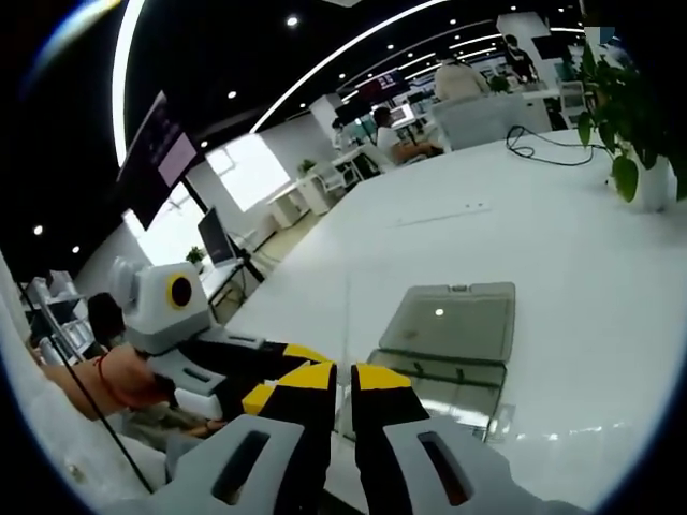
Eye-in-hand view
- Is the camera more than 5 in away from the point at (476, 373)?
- Yes
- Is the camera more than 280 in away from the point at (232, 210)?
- No
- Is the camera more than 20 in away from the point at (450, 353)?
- No
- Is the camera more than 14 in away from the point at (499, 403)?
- No
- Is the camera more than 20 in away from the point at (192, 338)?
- No
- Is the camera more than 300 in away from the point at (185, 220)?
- No
